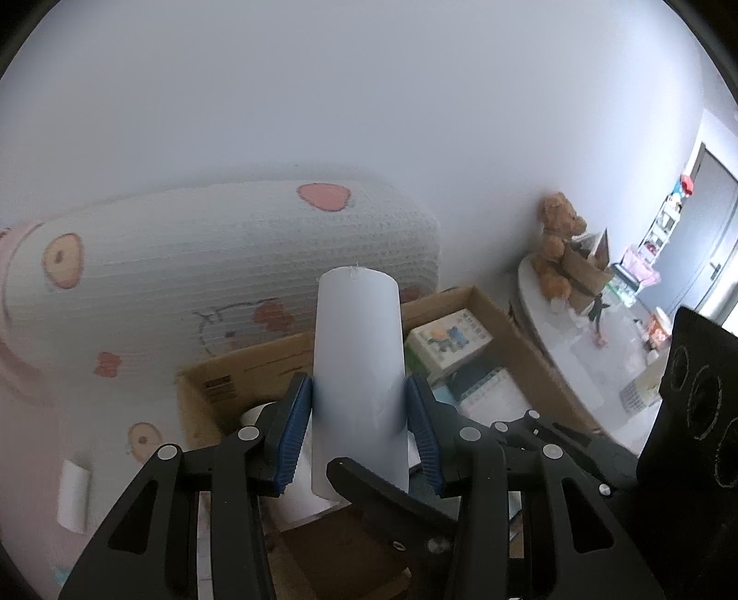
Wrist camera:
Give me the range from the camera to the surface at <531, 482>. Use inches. 2.3 in
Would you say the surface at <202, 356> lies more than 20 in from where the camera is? no
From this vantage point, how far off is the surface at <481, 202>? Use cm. 51.5 cm
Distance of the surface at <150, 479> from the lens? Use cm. 4.7 cm
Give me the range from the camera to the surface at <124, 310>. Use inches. 7.8 in
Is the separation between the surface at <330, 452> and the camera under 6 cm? no
